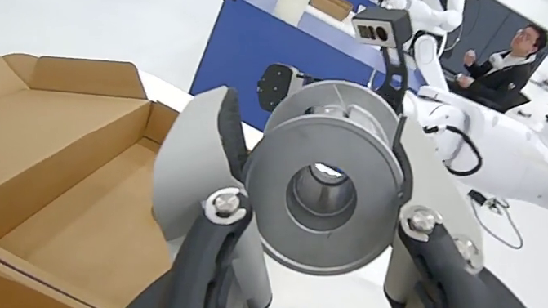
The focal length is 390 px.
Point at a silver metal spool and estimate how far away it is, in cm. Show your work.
Location: (306, 208)
Opposite edges: (323, 82), (323, 274)
Size in the image = 274 - 82 = 192 px
Physical size: about 6.1 cm
Depth = focal length * physical size / size in the image = 390 * 6.1 / 192 = 12.4 cm
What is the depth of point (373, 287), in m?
0.546
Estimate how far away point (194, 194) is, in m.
0.101
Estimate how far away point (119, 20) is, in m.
2.513
